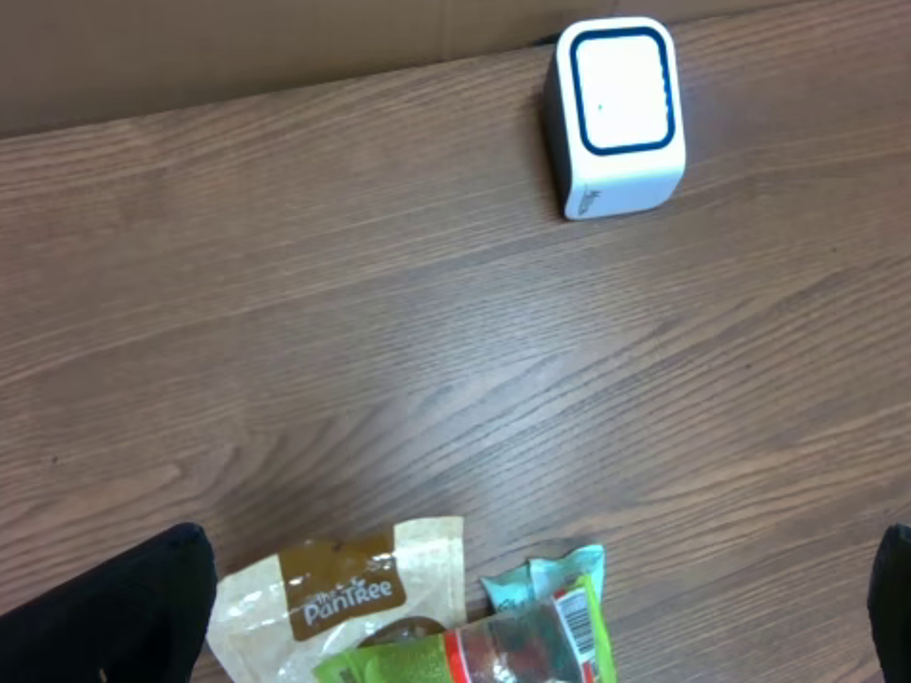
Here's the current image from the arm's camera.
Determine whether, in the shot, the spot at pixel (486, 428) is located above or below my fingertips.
above
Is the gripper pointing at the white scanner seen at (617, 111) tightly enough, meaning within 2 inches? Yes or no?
no
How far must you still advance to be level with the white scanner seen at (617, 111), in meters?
0.40 meters
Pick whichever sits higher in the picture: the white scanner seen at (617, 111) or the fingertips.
the white scanner seen at (617, 111)
